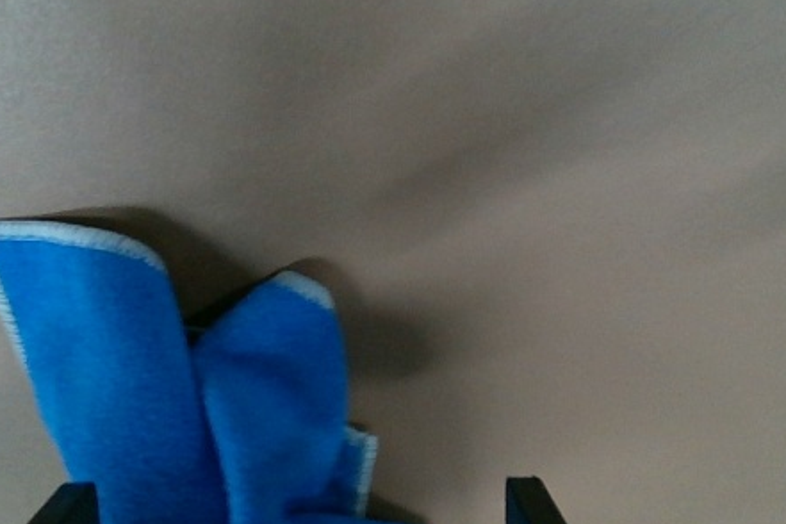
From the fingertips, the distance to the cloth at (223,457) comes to 0.05 metres.
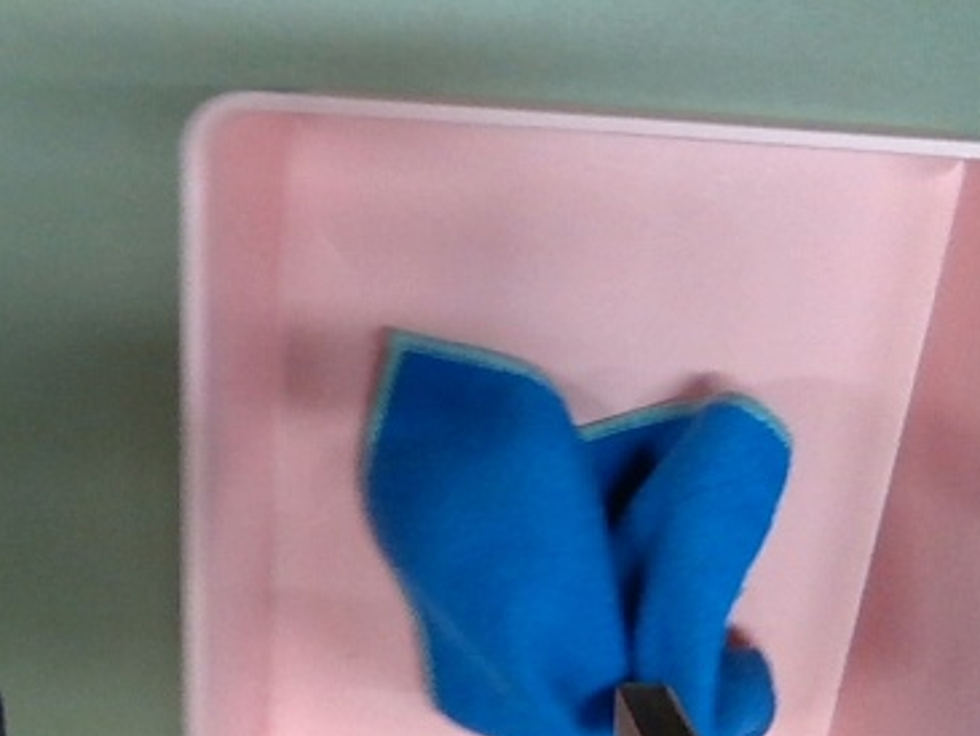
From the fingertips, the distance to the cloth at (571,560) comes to 0.18 metres.
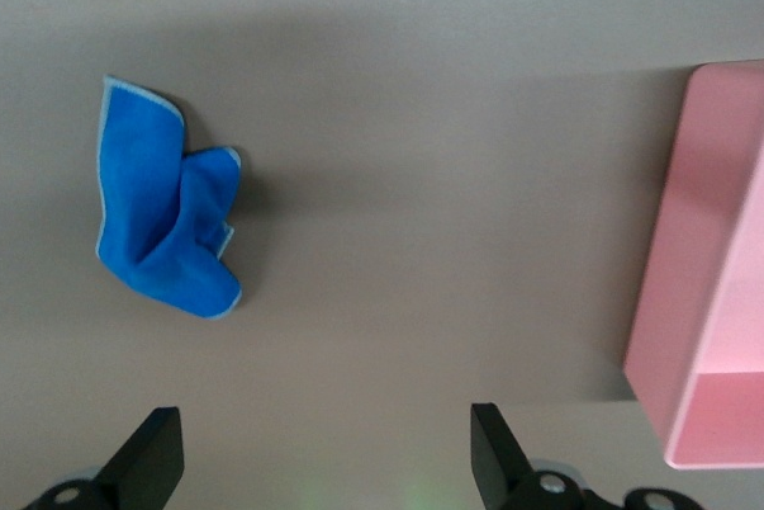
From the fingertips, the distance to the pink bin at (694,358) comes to 0.33 metres.
